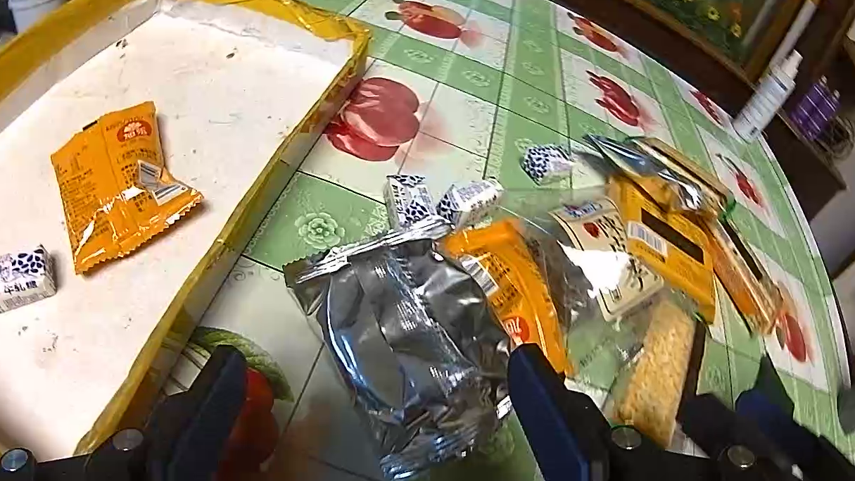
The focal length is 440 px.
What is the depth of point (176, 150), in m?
0.206
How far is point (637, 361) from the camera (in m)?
0.170
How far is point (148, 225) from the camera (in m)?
0.162
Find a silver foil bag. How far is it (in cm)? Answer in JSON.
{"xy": [412, 337], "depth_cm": 14.3}
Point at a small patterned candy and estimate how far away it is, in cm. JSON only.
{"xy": [16, 277], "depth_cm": 13.0}
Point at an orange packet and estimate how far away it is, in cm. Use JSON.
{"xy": [117, 186], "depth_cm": 16.5}
